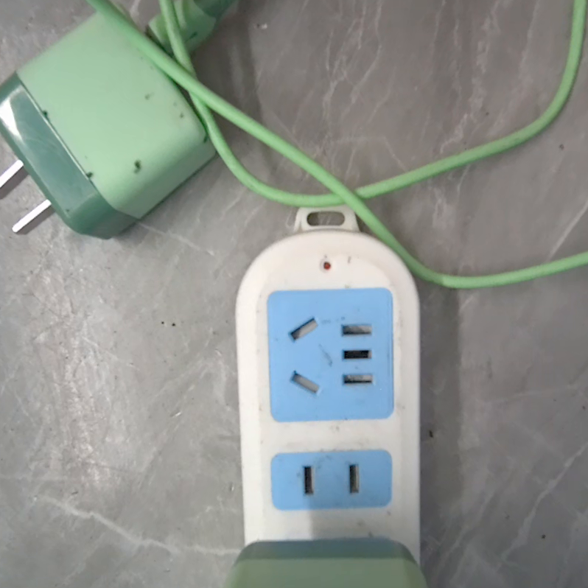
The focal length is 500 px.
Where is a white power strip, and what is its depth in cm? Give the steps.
Position in the image: (326, 300)
Endpoints: (239, 383), (418, 383)
Apparent span = 418 - 239 = 179 px
True span: about 5.0 cm
Distance = focal length * true span / apparent span = 500 * 5.0 / 179 = 14.0 cm
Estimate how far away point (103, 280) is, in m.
0.161
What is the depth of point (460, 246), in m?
0.162
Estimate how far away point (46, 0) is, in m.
0.151
